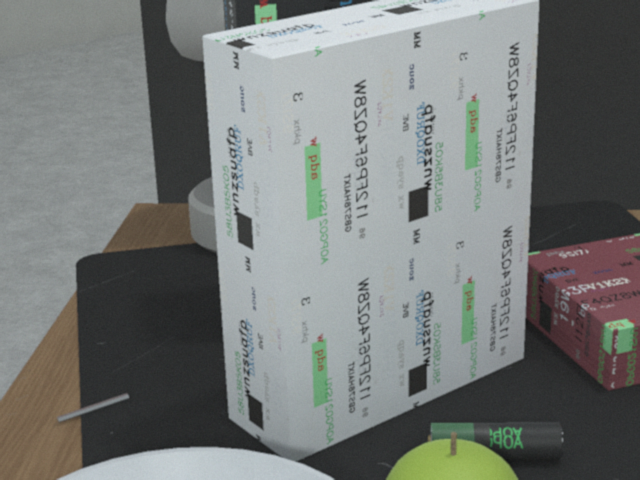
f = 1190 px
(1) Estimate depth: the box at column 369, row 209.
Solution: ~58.0 centimetres
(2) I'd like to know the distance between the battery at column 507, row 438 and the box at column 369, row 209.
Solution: ~13.3 centimetres
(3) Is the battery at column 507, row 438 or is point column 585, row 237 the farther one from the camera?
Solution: point column 585, row 237
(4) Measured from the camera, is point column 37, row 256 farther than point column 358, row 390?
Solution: yes
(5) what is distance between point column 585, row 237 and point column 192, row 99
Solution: ~36.4 centimetres
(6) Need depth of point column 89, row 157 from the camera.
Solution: ~300.2 centimetres
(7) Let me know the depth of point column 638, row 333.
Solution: ~64.9 centimetres
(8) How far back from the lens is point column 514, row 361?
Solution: ~68.8 centimetres
